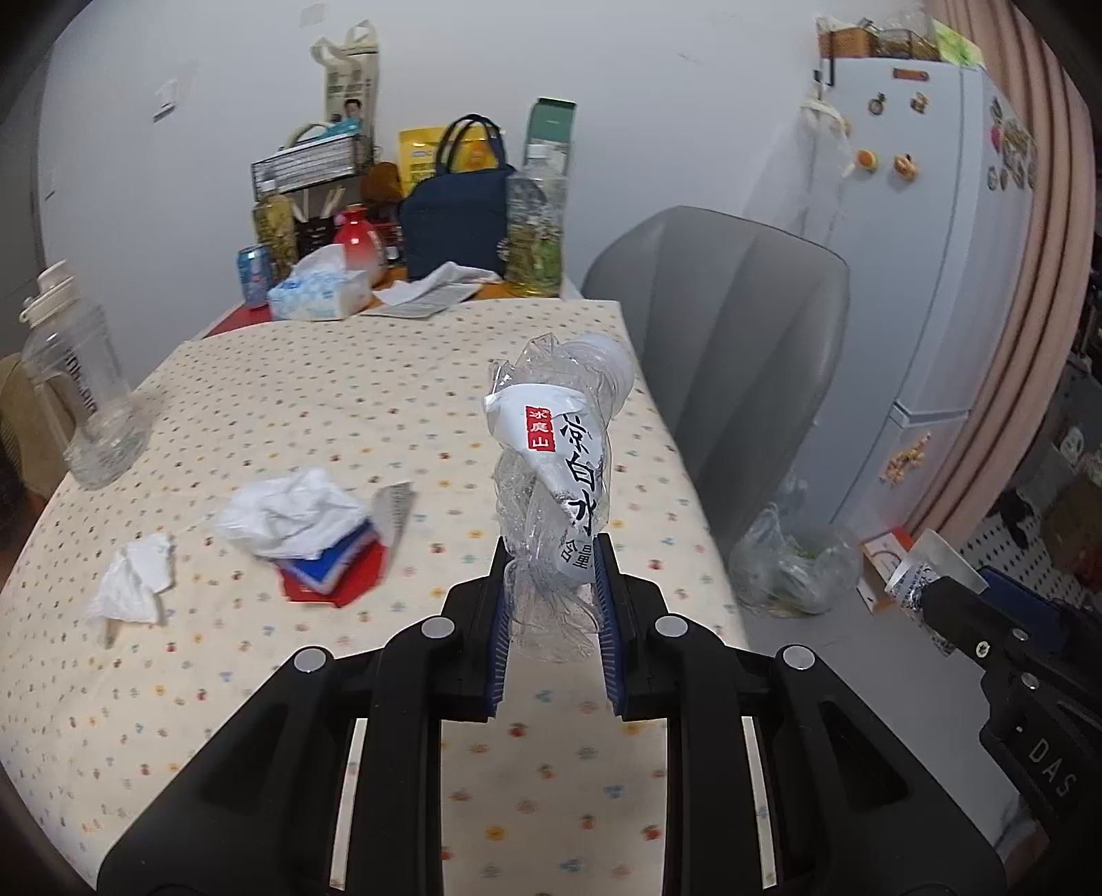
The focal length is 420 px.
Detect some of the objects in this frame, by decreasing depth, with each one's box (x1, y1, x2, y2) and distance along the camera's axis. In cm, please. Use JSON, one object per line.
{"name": "clear plastic bag", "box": [729, 474, 861, 614], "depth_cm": 89.5}
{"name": "clear plastic bag", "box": [742, 86, 855, 245], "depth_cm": 85.0}
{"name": "crumpled white tissue", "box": [366, 261, 501, 317], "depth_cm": 62.8}
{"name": "gray chair", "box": [582, 206, 849, 558], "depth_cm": 60.1}
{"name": "dark blue handbag", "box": [399, 114, 514, 280], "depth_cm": 59.3}
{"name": "cooking oil bottle", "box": [252, 172, 298, 283], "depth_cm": 59.2}
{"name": "red vase", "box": [334, 204, 385, 285], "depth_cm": 58.4}
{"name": "blue soda can", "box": [237, 245, 275, 308], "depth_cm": 55.1}
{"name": "tissue box", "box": [268, 244, 371, 320], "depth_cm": 49.2}
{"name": "crumpled white tissue", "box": [214, 468, 368, 560], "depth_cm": 20.3}

